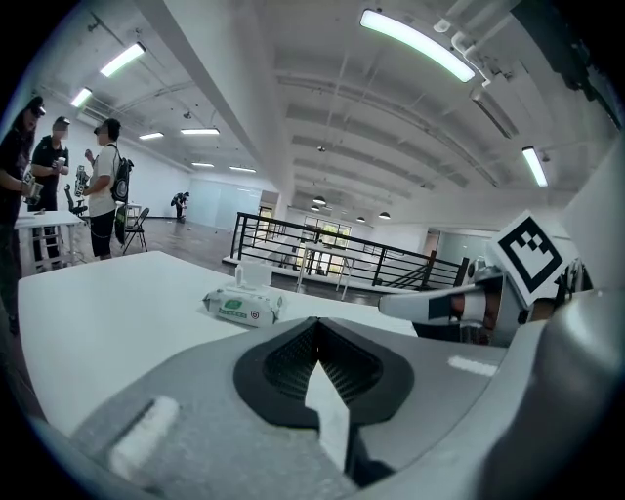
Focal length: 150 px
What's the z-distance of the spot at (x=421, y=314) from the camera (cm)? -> 11.6 centimetres.
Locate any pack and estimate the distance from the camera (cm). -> (x=242, y=305), 26.3 centimetres
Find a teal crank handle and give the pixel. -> There isn't a teal crank handle in this view.
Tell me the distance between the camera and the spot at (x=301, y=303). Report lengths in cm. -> 43.2 centimetres.
